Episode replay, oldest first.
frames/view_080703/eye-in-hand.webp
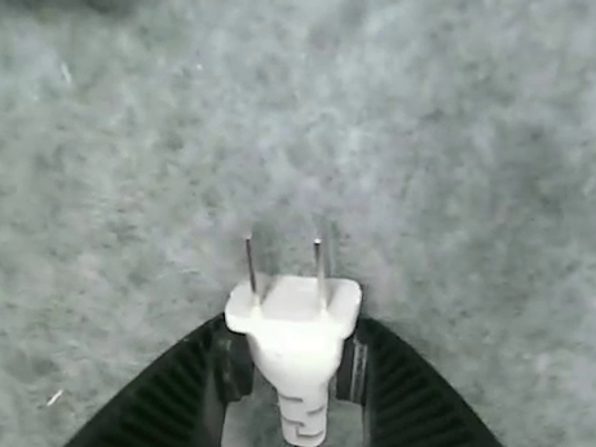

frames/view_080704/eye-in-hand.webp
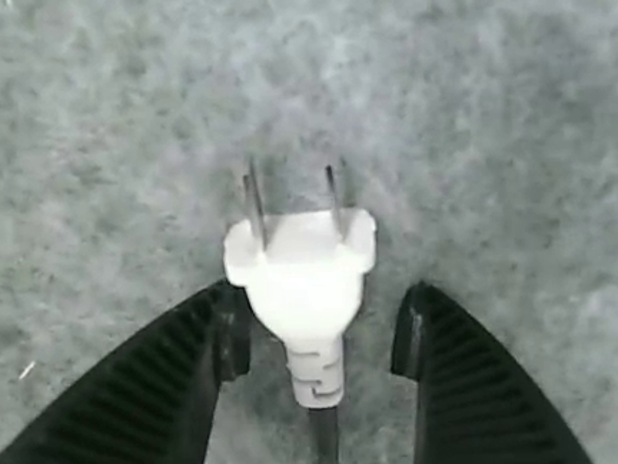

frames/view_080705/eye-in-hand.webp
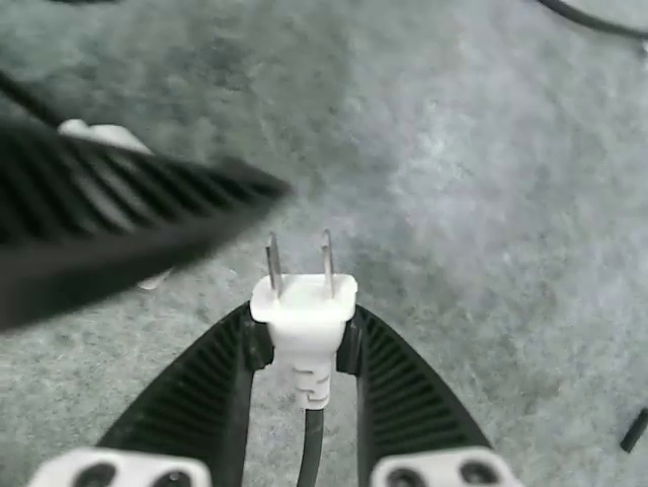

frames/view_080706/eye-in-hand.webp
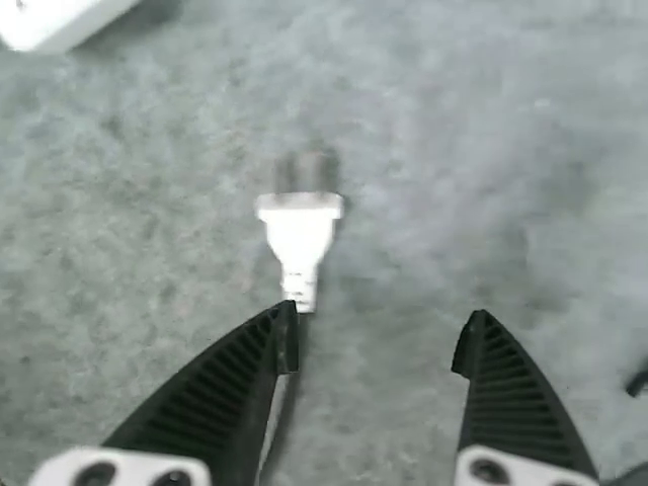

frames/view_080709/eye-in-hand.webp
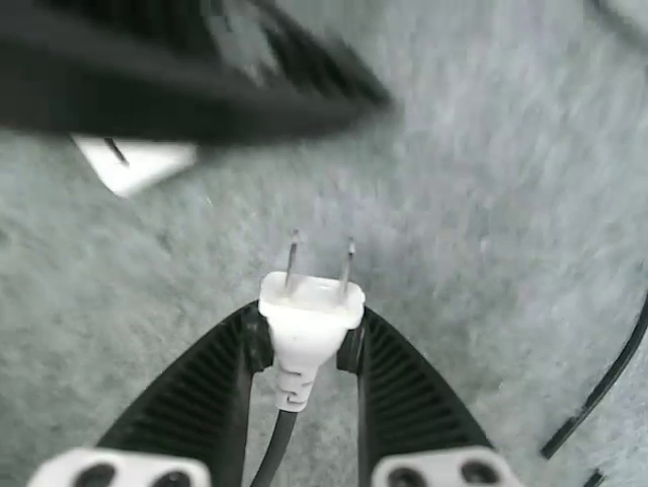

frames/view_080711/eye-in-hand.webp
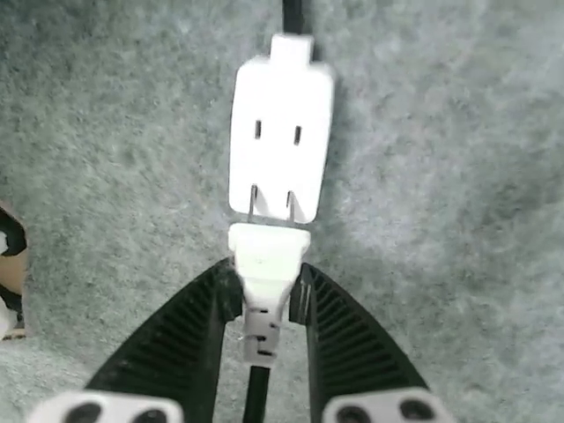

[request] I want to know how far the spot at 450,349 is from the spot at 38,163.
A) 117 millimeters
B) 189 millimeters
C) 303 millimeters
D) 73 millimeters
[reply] B
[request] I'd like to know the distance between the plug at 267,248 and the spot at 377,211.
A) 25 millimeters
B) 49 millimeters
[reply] B
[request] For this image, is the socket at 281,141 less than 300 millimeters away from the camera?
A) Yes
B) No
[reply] A
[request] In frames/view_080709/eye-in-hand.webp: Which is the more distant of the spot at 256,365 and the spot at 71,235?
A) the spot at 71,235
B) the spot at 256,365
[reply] A
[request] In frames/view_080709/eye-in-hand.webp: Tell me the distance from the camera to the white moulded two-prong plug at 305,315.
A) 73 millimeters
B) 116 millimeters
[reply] B
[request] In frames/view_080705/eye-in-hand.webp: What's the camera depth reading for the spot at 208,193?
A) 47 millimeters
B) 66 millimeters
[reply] B
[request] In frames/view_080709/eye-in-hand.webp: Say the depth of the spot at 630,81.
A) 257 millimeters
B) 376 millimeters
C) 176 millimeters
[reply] C
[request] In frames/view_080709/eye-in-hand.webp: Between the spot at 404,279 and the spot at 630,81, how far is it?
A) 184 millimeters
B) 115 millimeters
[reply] B
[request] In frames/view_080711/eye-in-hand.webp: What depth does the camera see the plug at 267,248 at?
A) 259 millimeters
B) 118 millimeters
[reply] B
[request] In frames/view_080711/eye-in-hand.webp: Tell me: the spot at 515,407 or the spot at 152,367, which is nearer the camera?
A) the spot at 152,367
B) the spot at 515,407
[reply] A
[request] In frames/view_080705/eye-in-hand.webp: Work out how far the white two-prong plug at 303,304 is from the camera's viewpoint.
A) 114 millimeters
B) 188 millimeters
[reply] A
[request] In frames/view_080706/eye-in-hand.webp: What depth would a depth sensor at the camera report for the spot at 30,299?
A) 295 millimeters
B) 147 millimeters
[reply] B
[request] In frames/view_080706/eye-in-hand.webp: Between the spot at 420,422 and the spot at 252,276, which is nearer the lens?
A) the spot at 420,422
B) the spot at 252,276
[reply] B
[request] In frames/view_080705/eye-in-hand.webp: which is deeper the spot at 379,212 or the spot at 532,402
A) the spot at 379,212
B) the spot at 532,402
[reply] B
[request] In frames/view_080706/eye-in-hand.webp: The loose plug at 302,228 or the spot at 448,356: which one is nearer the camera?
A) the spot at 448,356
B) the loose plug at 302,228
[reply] B
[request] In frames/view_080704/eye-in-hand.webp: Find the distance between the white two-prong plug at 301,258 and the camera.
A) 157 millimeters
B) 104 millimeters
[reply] B
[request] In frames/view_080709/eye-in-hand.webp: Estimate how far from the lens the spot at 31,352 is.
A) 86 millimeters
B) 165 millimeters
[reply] B
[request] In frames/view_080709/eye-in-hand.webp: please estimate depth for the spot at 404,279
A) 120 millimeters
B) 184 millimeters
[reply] B
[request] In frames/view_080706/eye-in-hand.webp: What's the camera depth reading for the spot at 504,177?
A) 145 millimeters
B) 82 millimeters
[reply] A
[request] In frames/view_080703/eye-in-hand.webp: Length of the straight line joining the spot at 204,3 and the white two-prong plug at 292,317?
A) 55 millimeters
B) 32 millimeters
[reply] A
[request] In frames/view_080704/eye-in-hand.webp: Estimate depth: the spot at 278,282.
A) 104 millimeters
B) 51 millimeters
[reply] A
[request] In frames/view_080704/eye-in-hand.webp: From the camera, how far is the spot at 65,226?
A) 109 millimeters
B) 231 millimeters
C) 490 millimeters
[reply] A
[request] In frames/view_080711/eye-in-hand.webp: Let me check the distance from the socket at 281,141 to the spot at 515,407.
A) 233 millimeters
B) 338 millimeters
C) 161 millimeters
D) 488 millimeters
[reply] C
